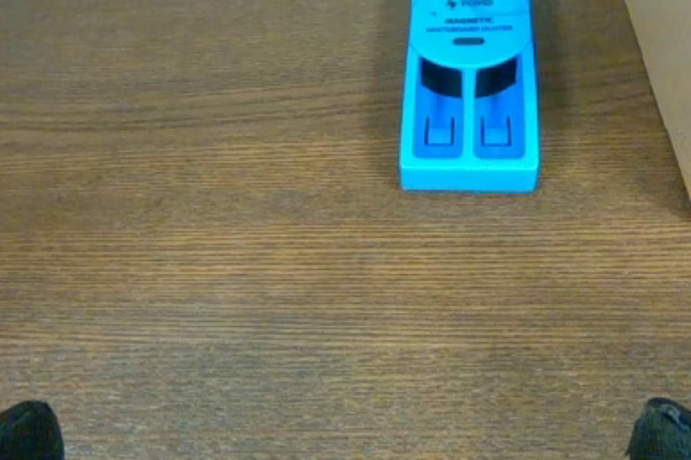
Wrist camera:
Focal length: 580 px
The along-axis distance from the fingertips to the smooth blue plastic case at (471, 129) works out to 5.8 inches.
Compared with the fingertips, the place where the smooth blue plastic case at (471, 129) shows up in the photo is higher.
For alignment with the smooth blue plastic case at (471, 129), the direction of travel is right.
